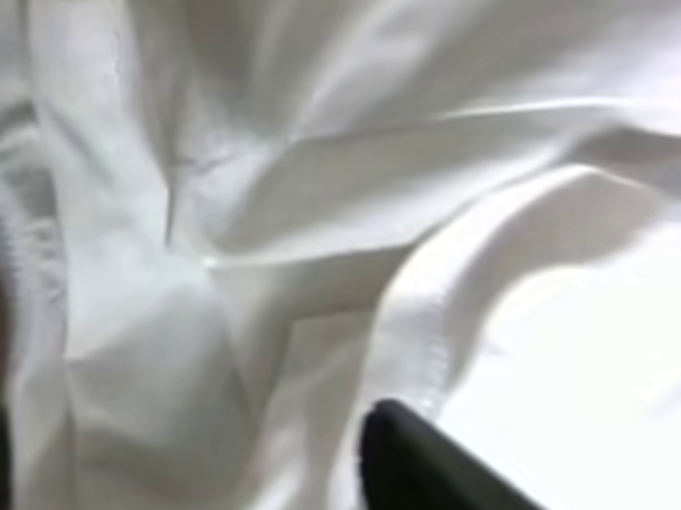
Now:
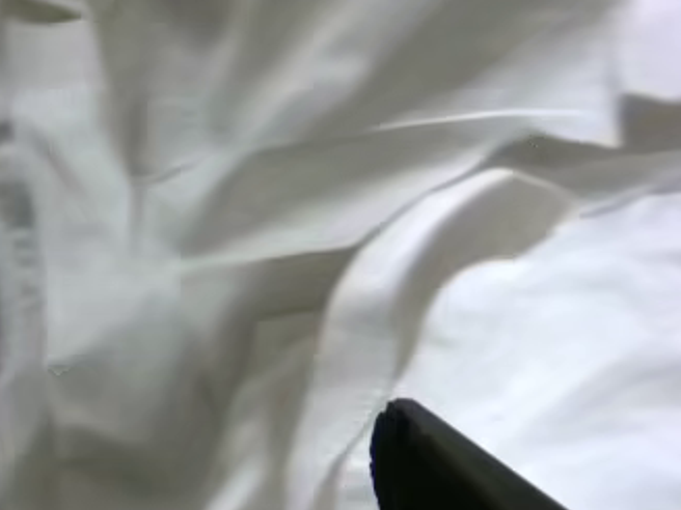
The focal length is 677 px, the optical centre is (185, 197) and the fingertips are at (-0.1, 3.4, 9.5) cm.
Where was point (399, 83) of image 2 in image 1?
[466, 67]
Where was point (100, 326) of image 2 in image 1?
[126, 322]
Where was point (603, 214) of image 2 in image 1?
out of view
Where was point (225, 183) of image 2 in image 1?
[268, 175]
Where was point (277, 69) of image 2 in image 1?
[327, 49]
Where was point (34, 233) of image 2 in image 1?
[57, 223]
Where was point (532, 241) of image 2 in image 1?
[610, 244]
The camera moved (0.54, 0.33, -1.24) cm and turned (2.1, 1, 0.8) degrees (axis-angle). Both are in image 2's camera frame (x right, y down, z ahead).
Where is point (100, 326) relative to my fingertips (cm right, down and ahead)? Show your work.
In image 1: (126, 322)
Lens distortion: small
Without the rotation = (126, 322) rotated by (-2.1, -1, -0.8) degrees = (116, 349)
Parallax in y = 349 - 326 = 23 px
Pixels from centre = 349 - 197 = 152 px
Depth = (focal length * move down - pixels from centre * move ahead) / parallax = (677 * 0.33 - 152 * (-1.24)) / 23 = (223.41 - (-188.48)) / 23 = 411.89 / 23 = 17.9 cm
Right of the camera = (x - centre x) * depth / focal length = (100 - 185) * 17.9 / 677 = -2.2 cm
Down from the camera = (y - centre y) * depth / focal length = (326 - 197) * 17.9 / 677 = 3.4 cm
Offset = (right, down, depth) - fingertips = (-2.2, 3.4, 17.9) - (-0.1, 3.4, 9.5) = (-2.1, 0.0, 8.4) cm
Between the fingers? no
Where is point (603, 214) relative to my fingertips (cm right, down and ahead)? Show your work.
In image 1: out of view, so can't triangulate
Estimated depth: about 16.1 cm
Right of the camera = (x - centre x) * depth / focal length = (603 - 185) * 16.1 / 677 = 9.9 cm
Down from the camera = (y - centre y) * depth / focal length = (214 - 197) * 16.1 / 677 = 0.4 cm
Offset = (right, down, depth) - fingertips = (9.9, 0.4, 16.1) - (-0.1, 3.4, 9.5) = (10.0, -3.0, 6.6) cm
Between the fingers? no
